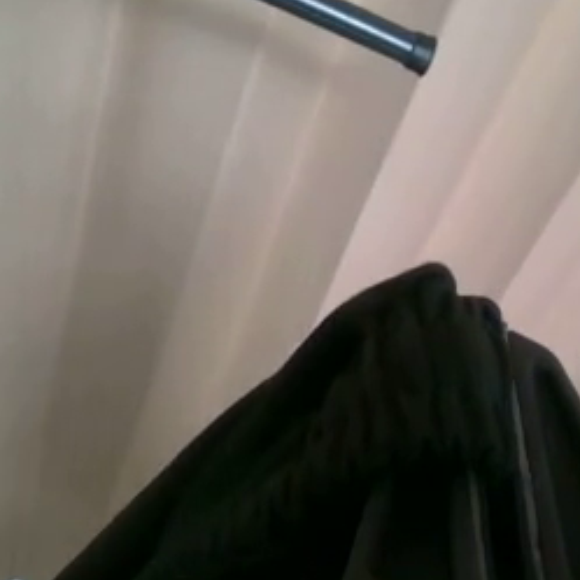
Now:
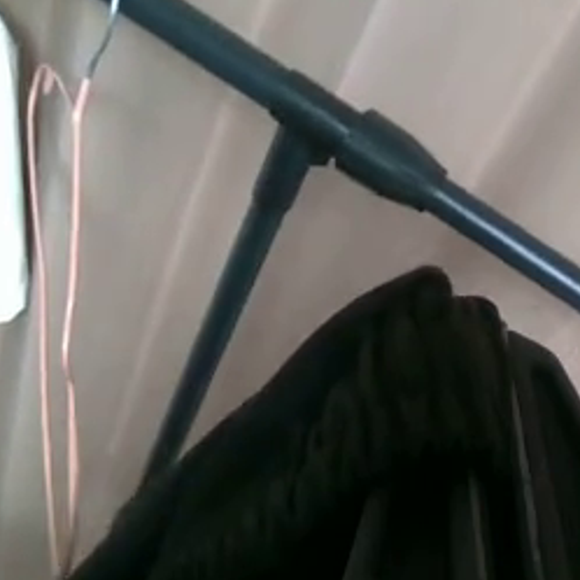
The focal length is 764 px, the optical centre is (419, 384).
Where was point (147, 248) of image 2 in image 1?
out of view
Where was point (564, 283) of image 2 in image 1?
out of view
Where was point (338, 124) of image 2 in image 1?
out of view
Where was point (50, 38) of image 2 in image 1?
out of view
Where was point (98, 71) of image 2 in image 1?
out of view
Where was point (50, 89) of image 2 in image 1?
out of view
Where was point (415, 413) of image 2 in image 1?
on the gripper
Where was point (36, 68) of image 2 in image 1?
out of view
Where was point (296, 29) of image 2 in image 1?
out of view
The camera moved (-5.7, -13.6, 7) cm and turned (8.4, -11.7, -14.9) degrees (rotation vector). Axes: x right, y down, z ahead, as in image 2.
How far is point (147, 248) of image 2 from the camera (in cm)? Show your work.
In image 1: out of view, so can't triangulate
Depth ≈ 73.3 cm
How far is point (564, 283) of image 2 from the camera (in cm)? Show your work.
In image 1: out of view, so can't triangulate
Depth ≈ 37.6 cm
